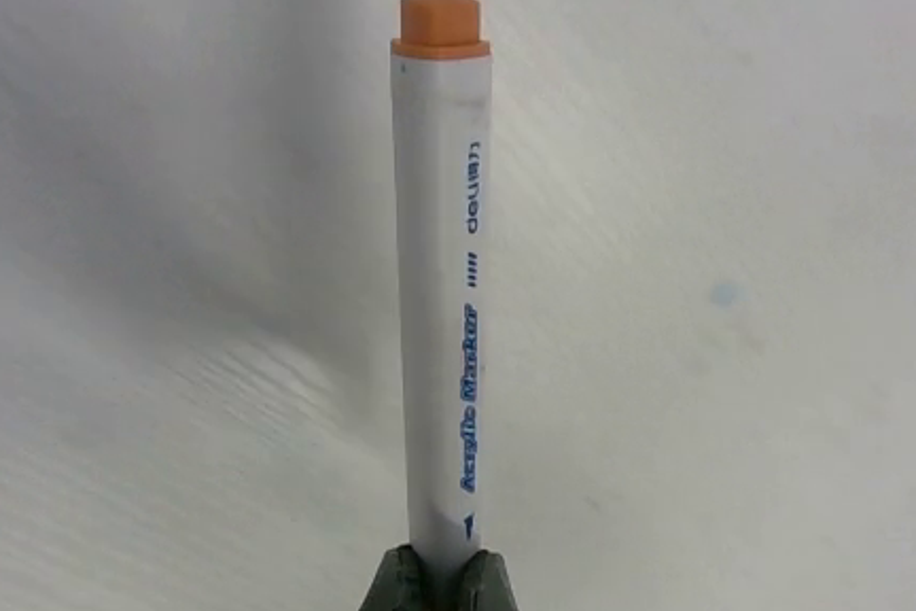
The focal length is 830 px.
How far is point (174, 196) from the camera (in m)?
0.15
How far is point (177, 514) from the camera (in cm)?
18.6
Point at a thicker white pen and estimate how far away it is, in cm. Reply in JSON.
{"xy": [439, 58], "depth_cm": 9.6}
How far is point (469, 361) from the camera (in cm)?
11.6
